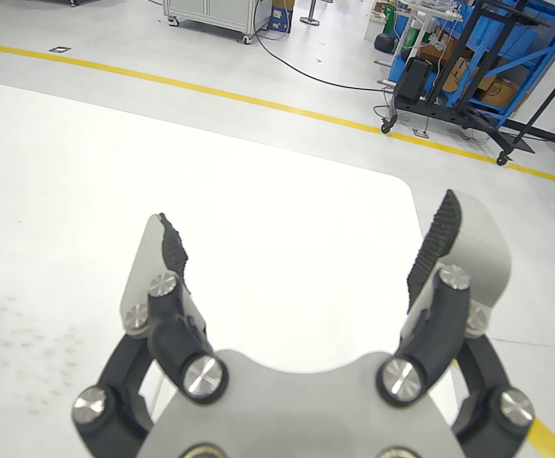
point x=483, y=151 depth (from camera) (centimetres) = 194
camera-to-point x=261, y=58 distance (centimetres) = 248
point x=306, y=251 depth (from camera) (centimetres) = 32
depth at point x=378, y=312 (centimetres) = 29
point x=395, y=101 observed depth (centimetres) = 184
